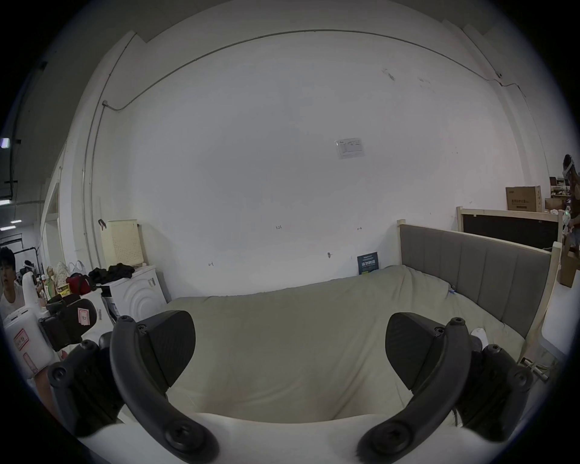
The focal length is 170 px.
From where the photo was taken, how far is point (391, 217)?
1.242 meters

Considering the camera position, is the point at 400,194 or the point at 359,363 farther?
the point at 400,194

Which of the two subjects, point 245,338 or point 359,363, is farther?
point 245,338

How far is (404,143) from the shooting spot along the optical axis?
3.818 feet

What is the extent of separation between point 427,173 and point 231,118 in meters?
1.826

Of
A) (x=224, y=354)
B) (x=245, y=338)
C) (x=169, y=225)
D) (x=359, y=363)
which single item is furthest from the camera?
(x=169, y=225)

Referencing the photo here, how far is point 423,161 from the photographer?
45.88 inches

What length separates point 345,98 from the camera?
115.7 centimetres

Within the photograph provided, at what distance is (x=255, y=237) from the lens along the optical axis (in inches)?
51.93

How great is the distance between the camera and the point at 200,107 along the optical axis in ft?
4.032

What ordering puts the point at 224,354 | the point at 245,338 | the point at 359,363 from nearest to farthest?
the point at 359,363 → the point at 224,354 → the point at 245,338

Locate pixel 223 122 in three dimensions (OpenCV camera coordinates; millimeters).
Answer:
(-590, -966, 1238)

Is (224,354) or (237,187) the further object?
(237,187)

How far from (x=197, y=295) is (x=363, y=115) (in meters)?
2.197

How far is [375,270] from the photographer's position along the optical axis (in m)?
1.252

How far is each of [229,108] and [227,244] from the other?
4.017 ft

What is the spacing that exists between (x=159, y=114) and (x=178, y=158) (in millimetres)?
753

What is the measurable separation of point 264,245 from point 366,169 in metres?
1.018

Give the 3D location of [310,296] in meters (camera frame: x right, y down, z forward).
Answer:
(0.132, 0.421, 1.077)

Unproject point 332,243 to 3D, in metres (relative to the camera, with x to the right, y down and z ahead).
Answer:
(0.324, 0.090, 1.294)

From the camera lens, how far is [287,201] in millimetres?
1280

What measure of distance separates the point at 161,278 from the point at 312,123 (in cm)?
206.0

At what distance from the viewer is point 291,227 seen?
51.08 inches
